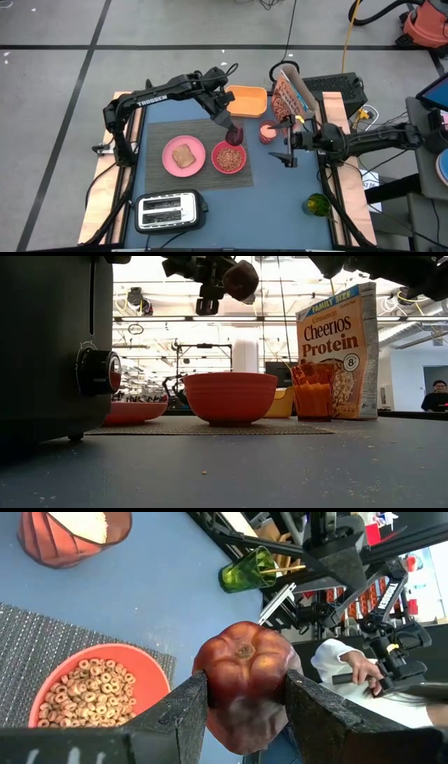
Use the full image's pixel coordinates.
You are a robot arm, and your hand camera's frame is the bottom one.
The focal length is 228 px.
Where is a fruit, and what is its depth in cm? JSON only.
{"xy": [245, 680], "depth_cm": 9.3}
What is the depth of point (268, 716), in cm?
10.0
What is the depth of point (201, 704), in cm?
8.3
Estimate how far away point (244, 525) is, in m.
0.630
